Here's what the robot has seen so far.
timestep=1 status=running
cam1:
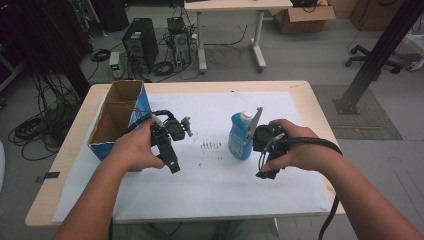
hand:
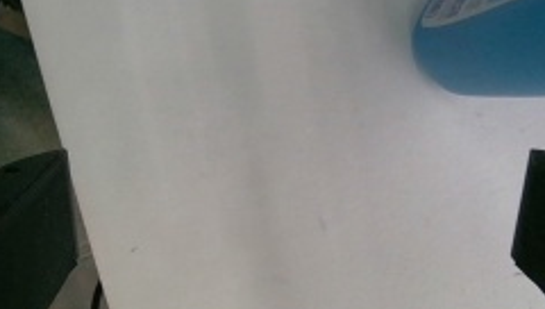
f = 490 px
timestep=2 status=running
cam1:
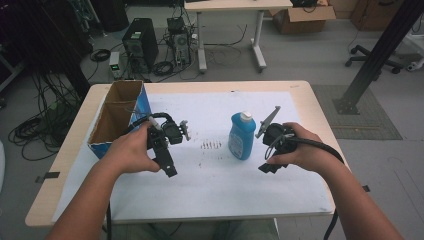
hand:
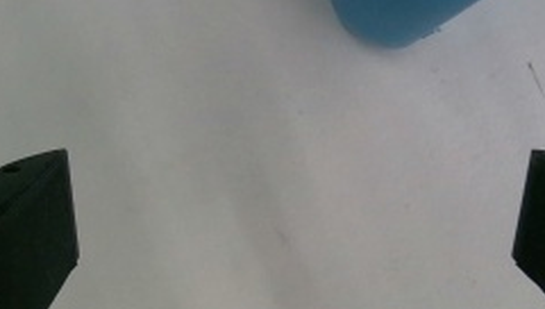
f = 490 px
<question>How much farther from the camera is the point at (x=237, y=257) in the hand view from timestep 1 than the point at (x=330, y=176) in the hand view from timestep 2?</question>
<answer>4.2cm</answer>
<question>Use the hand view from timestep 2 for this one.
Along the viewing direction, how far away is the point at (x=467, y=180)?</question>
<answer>21.1cm</answer>
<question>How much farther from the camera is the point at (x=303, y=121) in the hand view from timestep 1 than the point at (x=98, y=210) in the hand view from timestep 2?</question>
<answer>3.9cm</answer>
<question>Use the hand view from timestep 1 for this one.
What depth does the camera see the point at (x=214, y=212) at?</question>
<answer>24.5cm</answer>
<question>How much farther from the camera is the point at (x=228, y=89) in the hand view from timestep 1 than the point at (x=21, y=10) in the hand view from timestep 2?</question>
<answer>3.8cm</answer>
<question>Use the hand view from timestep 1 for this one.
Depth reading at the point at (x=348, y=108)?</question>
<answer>24.3cm</answer>
